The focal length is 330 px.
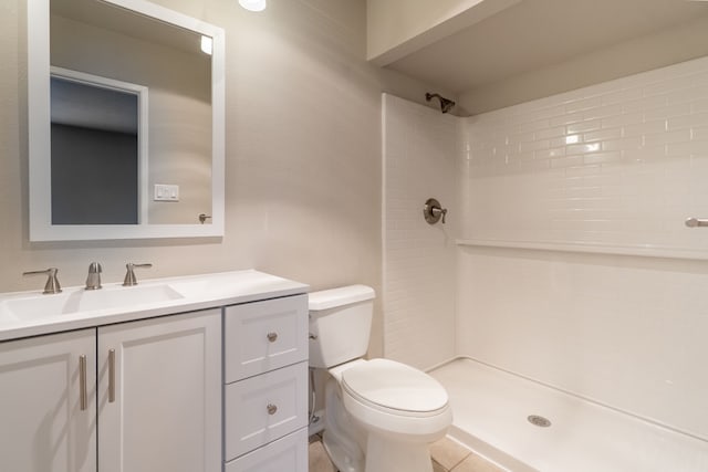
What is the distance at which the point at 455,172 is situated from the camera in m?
2.51

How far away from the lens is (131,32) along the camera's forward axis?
119cm

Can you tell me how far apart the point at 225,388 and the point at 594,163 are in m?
2.20

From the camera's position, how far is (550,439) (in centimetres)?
165

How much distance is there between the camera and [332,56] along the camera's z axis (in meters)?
1.76

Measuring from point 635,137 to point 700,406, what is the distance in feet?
4.51

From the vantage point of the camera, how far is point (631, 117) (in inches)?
70.9

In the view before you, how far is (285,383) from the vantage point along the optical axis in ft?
3.61

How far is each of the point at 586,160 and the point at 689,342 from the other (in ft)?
3.47

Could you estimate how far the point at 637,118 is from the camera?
5.85 ft

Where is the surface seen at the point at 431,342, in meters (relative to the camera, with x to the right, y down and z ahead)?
(0.55, 0.75, 2.35)

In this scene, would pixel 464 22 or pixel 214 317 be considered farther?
pixel 464 22

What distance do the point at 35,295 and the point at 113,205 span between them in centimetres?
35

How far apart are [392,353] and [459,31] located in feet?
6.08

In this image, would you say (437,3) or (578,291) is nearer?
(437,3)

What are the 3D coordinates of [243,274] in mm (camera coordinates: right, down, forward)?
(-458, 161, 1385)

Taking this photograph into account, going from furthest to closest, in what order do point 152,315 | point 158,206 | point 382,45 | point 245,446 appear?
point 382,45
point 158,206
point 245,446
point 152,315

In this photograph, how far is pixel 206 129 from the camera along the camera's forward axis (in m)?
1.35

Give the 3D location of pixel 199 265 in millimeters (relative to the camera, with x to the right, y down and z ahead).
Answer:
(-621, 120, 1340)

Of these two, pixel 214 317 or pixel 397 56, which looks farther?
pixel 397 56

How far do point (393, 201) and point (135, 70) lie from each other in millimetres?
1403

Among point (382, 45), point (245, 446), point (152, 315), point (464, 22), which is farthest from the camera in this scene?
point (382, 45)

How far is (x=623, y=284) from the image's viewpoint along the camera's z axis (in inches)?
72.3
